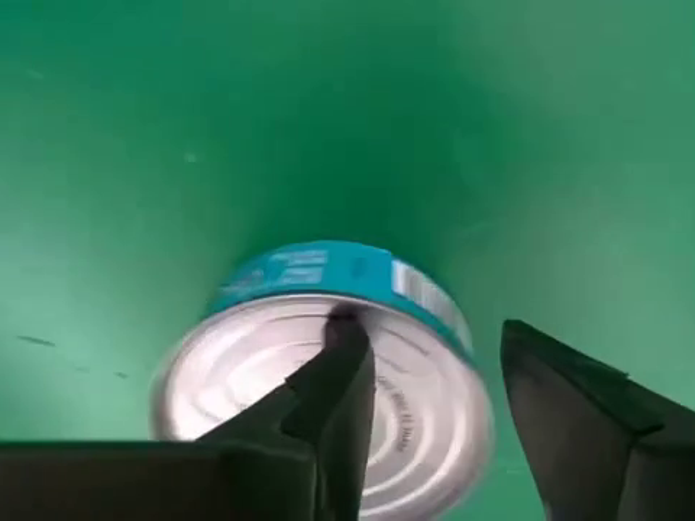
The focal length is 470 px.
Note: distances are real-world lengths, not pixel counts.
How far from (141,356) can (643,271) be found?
155 mm

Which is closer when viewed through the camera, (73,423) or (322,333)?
(322,333)

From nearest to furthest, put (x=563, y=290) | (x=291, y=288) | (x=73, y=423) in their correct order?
(x=291, y=288) → (x=563, y=290) → (x=73, y=423)

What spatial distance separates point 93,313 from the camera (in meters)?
0.151

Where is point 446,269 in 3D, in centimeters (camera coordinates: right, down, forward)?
(2.9, 0.3, 13.3)

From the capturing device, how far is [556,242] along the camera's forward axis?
12.7cm

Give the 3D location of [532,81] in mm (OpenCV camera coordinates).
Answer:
(45, -43, 110)

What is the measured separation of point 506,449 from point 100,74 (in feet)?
0.542

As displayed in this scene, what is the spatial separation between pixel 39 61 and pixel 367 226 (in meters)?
0.088

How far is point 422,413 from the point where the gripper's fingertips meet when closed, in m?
0.022

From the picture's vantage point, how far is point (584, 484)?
66 mm

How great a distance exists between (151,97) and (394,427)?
103mm

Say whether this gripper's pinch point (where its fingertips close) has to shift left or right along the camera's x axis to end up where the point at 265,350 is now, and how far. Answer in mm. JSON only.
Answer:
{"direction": "left", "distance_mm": 41}

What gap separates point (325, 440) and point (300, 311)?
0.161ft

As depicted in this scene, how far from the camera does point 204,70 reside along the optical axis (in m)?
0.117

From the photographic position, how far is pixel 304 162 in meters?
0.124

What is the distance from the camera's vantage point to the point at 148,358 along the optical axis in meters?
0.156

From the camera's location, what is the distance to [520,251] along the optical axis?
0.129 metres

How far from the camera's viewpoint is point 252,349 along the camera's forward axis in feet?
0.381

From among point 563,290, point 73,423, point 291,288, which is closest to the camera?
point 291,288

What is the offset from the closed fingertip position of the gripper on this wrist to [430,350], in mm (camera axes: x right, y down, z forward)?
(-1, 2, 3)

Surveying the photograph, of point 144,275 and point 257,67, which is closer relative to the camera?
point 257,67

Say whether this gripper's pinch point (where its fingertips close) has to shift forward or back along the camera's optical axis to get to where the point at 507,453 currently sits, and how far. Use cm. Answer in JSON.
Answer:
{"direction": "forward", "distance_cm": 5.4}

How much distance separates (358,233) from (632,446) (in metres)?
0.089

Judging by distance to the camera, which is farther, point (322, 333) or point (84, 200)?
point (84, 200)

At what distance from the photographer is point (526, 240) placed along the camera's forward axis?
127 mm

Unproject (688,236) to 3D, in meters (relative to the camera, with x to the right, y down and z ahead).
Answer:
(0.095, -0.007, 0.122)
